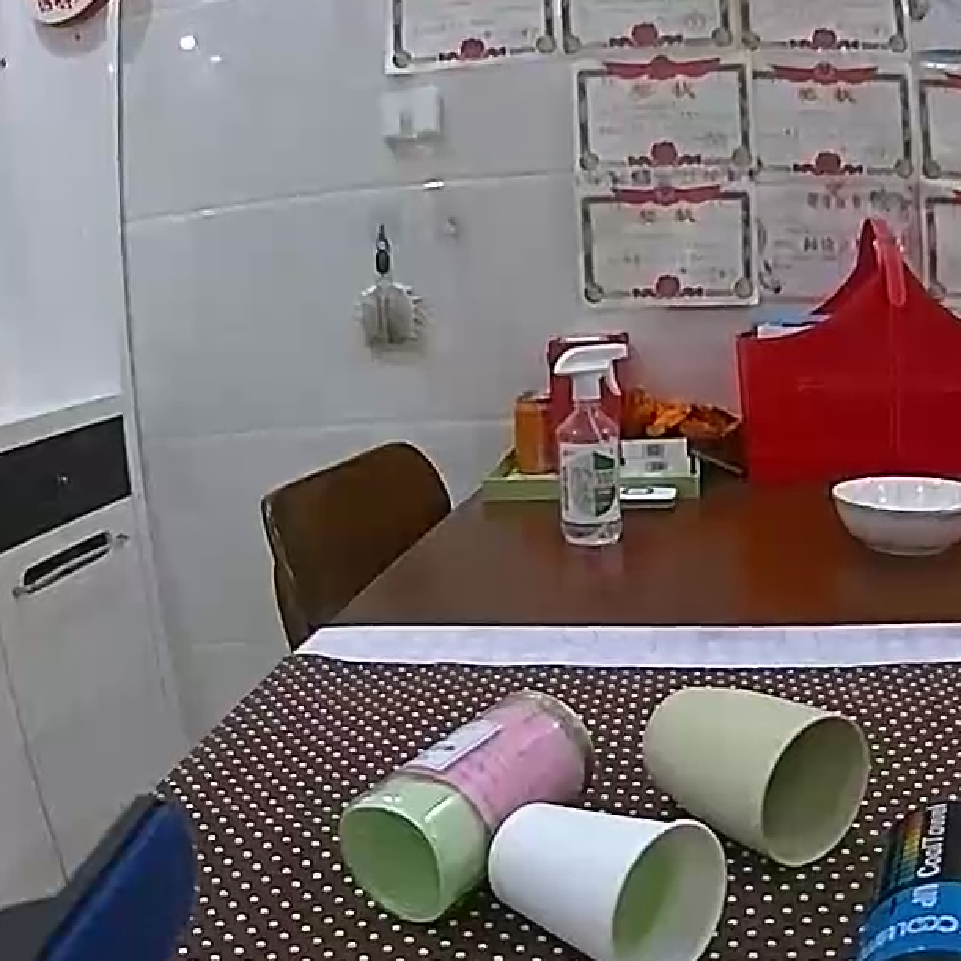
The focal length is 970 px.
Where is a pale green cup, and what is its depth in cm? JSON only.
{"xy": [754, 765], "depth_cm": 43.9}
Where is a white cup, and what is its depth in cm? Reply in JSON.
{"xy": [571, 864], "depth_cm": 38.2}
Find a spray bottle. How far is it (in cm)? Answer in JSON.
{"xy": [589, 438], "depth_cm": 105.5}
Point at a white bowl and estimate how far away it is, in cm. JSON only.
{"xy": [903, 516], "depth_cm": 93.2}
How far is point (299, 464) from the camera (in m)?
1.633
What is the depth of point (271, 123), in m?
1.490
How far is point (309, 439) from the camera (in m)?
1.620
